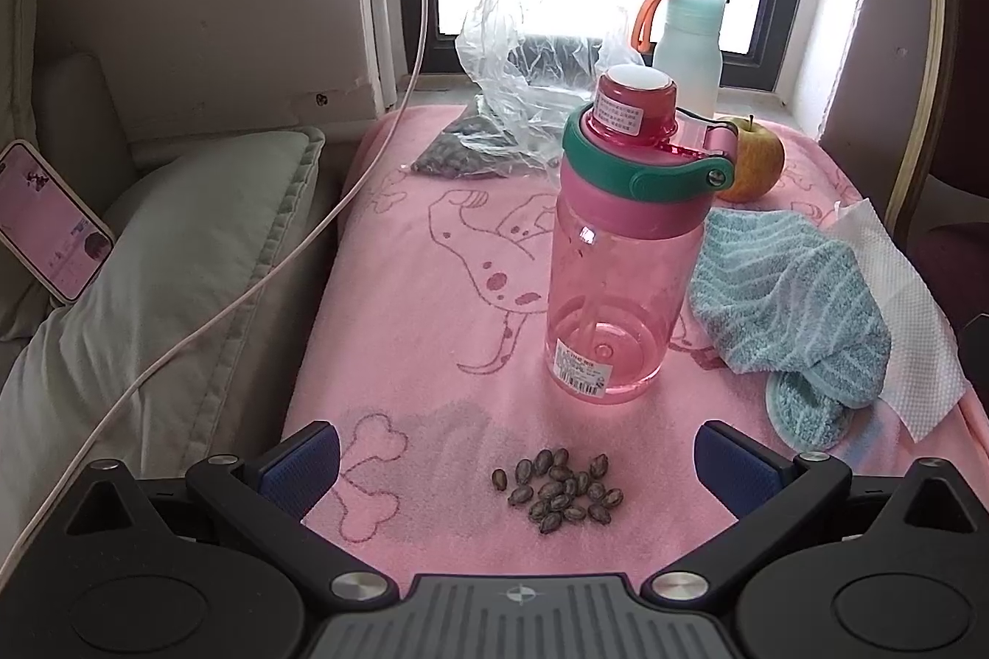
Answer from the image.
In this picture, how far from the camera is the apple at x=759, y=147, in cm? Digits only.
42.2
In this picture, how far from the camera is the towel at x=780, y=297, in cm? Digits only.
30.6
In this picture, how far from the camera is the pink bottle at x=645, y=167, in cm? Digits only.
19.9
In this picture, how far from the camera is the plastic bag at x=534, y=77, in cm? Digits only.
42.4
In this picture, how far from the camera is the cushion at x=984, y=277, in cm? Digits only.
41.0
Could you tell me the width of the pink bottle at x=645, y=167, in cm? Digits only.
6.7
